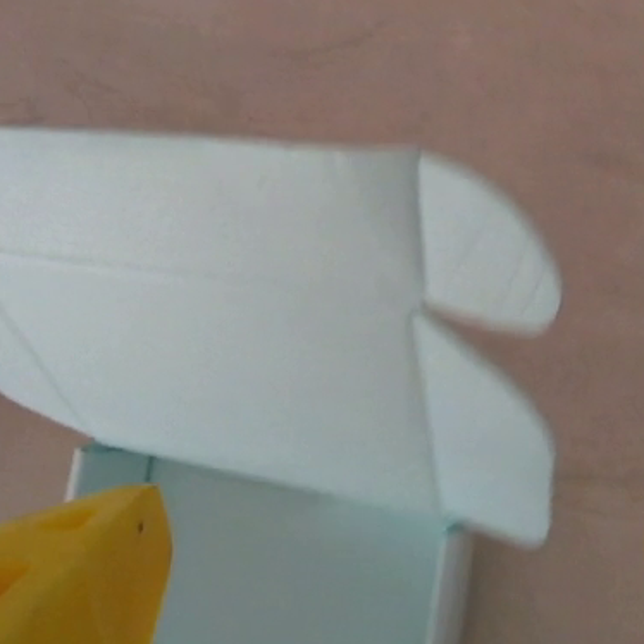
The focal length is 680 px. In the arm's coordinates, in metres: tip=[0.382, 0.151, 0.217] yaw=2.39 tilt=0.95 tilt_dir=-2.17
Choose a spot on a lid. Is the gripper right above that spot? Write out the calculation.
Lid: pixel (200, 315)
Going straight down, the gripper lands at: (517, 580)
Gap right in the image ~ -0.067 m
Gap up in the image ~ 0.060 m
Image right, in the arm's axes = (cos(yaw), sin(yaw)) = (cos(2.39), sin(2.39)) = (-0.731, 0.683)
Image up, in the arm's axes = (-sin(yaw), cos(yaw)) = (-0.683, -0.731)
Move = gap right * image right + gap up * image up = -0.067 * (-0.731, 0.683) + 0.060 * (-0.683, -0.731) = (0.008, -0.090) m
Goal = tip + move = (0.382, 0.151) + (0.008, -0.090) = (0.390, 0.061) m
Length of the move = sqrt(0.008**2 + (-0.090)**2) = 0.090 m
Lined up (within 0.02 m)? 0.090 >= 0.02, so no
